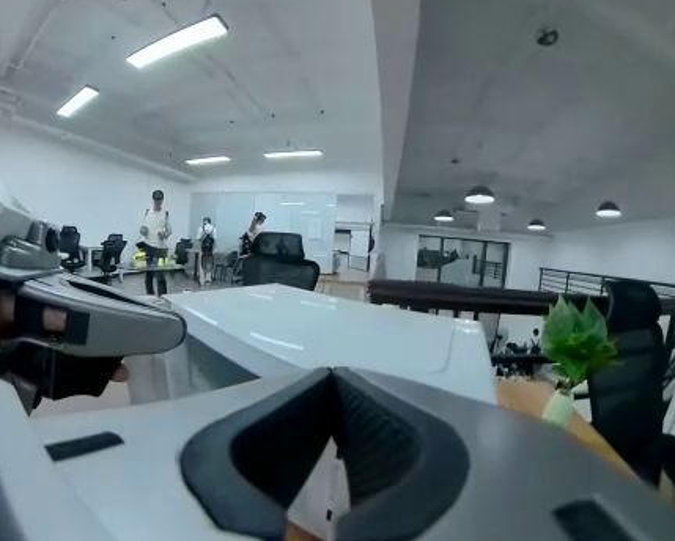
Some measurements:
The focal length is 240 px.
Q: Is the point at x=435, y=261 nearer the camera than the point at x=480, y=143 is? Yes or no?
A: no
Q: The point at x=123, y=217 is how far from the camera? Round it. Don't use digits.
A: three hundred eighty-six centimetres
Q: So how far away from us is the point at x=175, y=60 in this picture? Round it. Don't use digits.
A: two hundred twelve centimetres
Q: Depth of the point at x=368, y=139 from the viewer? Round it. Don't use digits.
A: four hundred twenty-five centimetres
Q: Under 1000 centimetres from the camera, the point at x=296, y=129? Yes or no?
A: yes
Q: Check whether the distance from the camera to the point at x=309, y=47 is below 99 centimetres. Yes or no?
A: no
